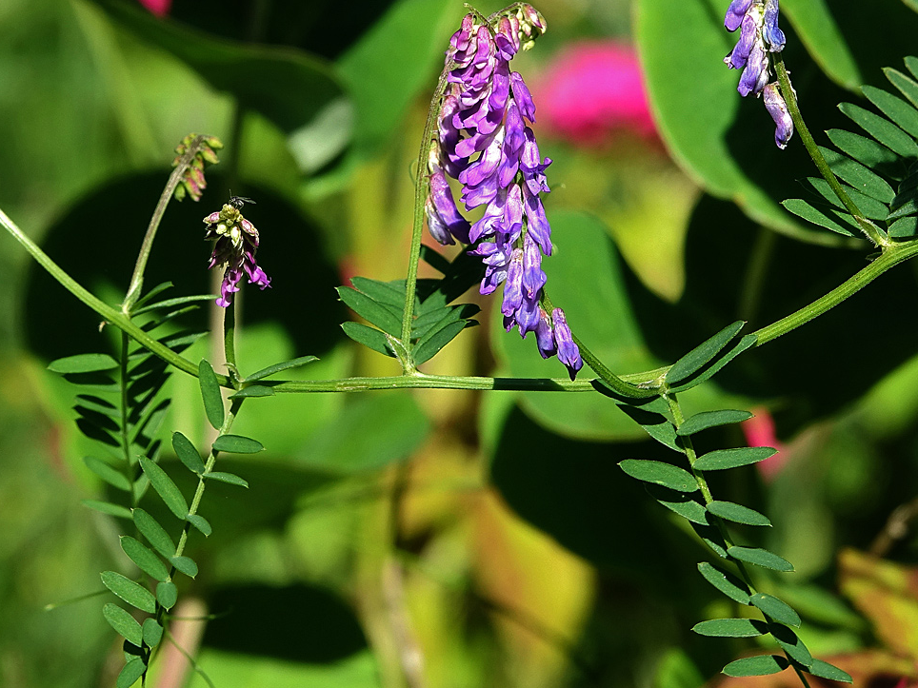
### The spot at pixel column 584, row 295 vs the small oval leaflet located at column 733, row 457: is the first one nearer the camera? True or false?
False

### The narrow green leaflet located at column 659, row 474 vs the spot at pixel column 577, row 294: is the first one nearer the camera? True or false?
True

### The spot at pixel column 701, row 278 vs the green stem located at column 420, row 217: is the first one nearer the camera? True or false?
False

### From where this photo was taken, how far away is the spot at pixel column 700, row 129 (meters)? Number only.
0.41

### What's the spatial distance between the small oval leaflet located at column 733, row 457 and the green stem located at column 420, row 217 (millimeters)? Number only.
74

